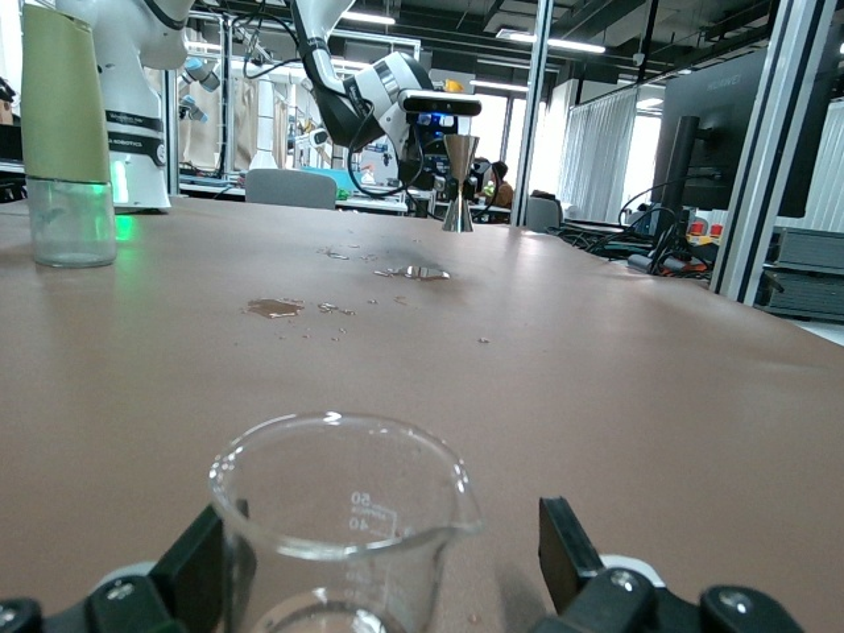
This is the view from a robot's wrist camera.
> Which way should you move, and how far in each direction, so you point directly at the cup at pixel column 344, row 508?
15 mm to the left and 2 mm down
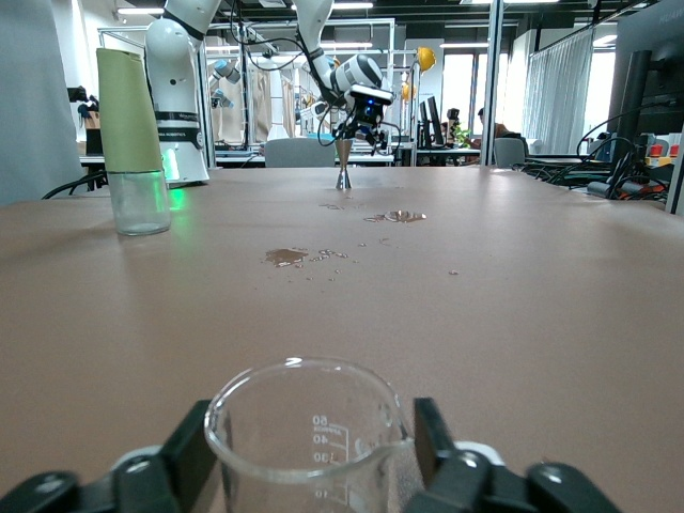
> Which way should you move, and how far in each direction, so you point directly at the cup at pixel column 305, row 433?
4 mm to the left and 3 mm down
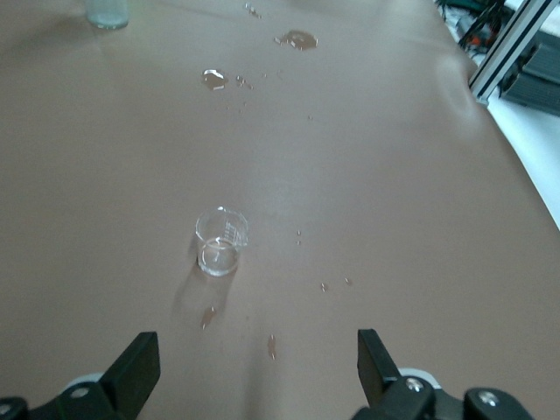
> Which way should you move, and how far in each direction, so you point directly at the cup at pixel column 222, row 227?
55 mm to the left and 14 mm up
